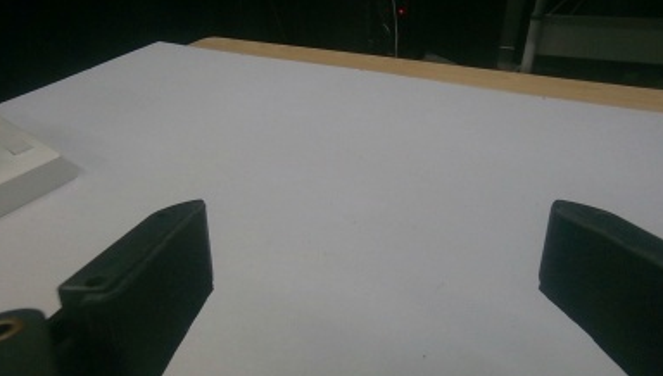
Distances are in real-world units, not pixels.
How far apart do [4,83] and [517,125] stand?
2.907 ft

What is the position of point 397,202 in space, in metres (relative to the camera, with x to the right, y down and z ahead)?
(0.046, 0.010, 0.260)

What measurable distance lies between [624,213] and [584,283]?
19.8cm

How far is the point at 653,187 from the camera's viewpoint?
24.9cm

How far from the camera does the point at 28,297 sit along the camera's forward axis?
0.220 m

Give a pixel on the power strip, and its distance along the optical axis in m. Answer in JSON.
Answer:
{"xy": [0, 166], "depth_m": 0.303}

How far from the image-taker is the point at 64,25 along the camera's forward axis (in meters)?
0.816

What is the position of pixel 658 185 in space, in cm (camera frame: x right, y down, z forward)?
(22.1, -0.2, 25.1)

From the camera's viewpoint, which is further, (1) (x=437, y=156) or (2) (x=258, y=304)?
(1) (x=437, y=156)

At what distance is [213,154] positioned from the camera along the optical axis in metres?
0.332

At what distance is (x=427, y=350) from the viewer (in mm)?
174

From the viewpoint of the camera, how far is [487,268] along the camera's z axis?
0.208m

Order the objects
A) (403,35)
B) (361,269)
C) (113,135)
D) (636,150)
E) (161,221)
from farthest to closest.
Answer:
(403,35) → (113,135) → (636,150) → (361,269) → (161,221)

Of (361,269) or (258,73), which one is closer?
(361,269)

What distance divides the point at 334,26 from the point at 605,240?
6.305 ft

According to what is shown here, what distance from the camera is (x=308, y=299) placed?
20.3cm

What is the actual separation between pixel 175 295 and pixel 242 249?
0.168m

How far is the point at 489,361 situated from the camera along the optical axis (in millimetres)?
167
